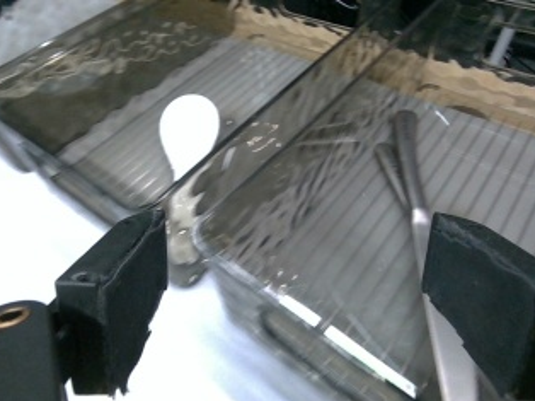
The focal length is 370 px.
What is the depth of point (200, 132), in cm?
27.4
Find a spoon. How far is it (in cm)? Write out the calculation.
Location: (189, 116)
Edge pixels: (162, 144), (218, 124)
Apparent span = √((218 − 162)² + (144 − 124)²) = 59 px
True span ≈ 4.4 cm
Distance = focal length × true span ÷ apparent span = 370 × 4.4 ÷ 59 = 27.6 cm
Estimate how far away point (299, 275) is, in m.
0.212
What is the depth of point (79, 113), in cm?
28.9
